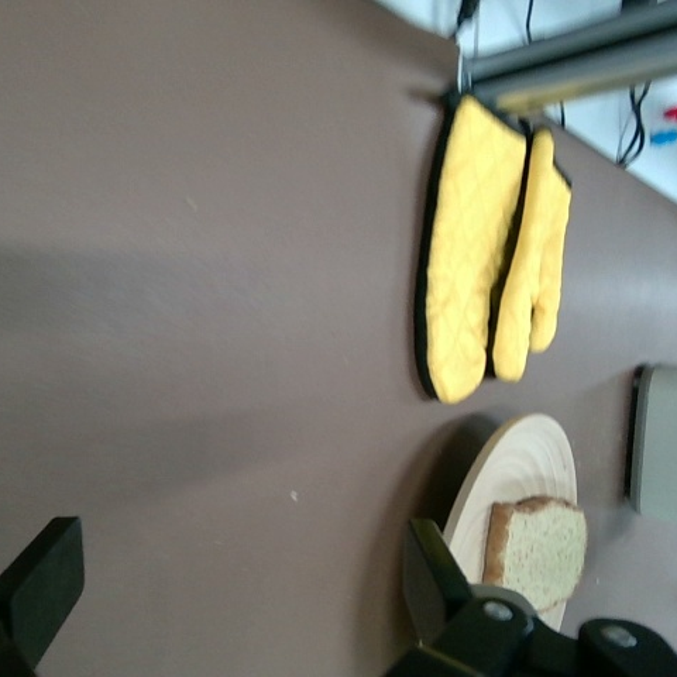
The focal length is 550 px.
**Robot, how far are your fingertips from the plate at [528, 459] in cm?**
About 42.9 cm from the plate at [528, 459].

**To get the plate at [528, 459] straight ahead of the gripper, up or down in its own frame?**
It's down.

